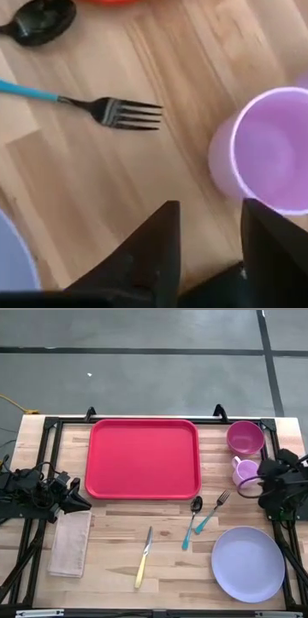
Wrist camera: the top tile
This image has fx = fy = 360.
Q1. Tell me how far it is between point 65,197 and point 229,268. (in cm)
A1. 15.2 cm

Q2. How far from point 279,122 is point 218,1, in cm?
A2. 13.2 cm

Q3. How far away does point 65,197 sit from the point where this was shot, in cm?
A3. 30.9 cm

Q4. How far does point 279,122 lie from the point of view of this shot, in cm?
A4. 29.7 cm

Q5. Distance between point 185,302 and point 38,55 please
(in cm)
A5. 24.4 cm

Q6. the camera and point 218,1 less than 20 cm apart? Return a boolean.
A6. false

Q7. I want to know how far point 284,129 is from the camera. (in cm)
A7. 30.1 cm

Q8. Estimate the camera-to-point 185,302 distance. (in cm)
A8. 29.0 cm

